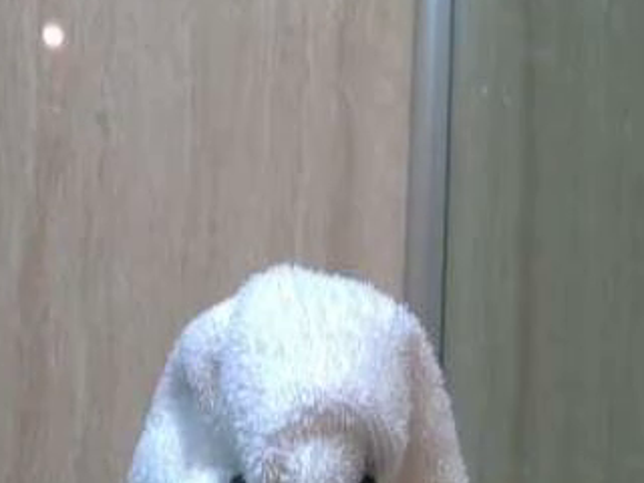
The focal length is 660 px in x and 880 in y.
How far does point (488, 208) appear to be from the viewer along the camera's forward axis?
29.85 inches

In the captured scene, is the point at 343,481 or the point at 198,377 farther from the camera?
the point at 198,377

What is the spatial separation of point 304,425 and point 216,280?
0.529 m

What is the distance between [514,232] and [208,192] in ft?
1.124

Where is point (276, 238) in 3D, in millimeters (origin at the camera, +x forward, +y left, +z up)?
(715, 51, 3)

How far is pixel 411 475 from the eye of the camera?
192 mm

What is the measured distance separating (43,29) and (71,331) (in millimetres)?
226

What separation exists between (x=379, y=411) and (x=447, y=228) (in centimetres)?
58.9

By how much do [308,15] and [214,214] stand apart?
0.201 meters

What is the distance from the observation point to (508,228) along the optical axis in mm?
757

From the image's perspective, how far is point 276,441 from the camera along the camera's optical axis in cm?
16.9

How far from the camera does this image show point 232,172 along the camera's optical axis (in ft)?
2.293

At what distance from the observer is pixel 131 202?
0.657 m

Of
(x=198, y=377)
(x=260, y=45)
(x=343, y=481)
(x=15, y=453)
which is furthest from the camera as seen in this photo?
(x=260, y=45)

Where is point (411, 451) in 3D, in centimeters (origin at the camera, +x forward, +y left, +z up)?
(19.2, -2.6, -4.6)

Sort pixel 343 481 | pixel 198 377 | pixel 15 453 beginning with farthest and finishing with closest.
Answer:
1. pixel 15 453
2. pixel 198 377
3. pixel 343 481

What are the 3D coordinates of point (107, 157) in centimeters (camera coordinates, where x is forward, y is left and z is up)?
(65.0, 21.9, 6.4)

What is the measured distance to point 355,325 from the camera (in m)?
0.192

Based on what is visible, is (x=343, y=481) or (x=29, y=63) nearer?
(x=343, y=481)

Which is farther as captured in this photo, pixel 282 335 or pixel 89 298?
pixel 89 298

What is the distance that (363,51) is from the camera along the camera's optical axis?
2.504ft

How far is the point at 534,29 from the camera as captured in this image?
29.33 inches

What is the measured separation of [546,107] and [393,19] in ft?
0.615
